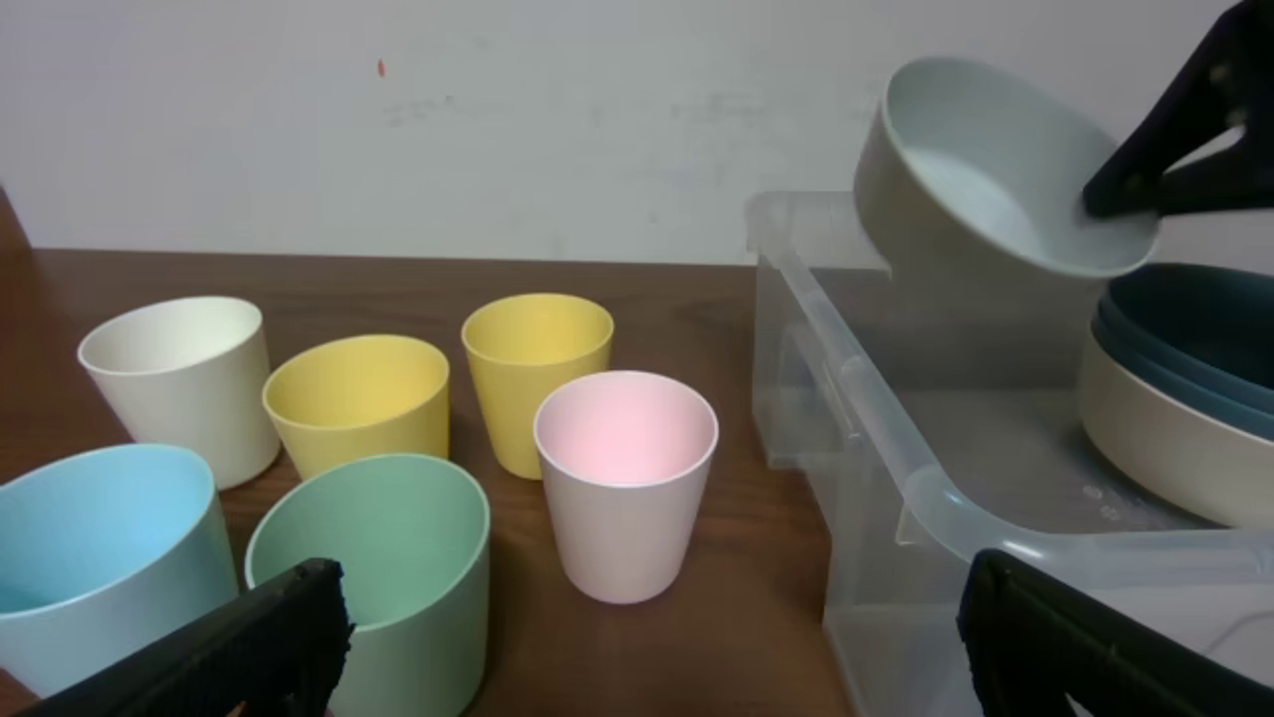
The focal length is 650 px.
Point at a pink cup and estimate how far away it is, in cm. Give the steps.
Pixel: (626, 421)
Edge pixels: (583, 589), (640, 374)
Span in pixels = sqrt((640 - 583)^2 + (589 - 374)^2) = 222 px
Physical span: about 9.8 cm
Depth = focal length * physical span / span in pixels = 650 * 9.8 / 222 = 28.7 cm
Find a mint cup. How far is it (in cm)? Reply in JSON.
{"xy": [391, 516], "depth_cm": 25.3}
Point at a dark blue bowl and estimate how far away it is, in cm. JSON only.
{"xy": [1187, 311], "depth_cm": 36.9}
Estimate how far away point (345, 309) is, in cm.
50.9
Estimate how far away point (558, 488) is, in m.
0.247
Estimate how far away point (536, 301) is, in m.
0.360
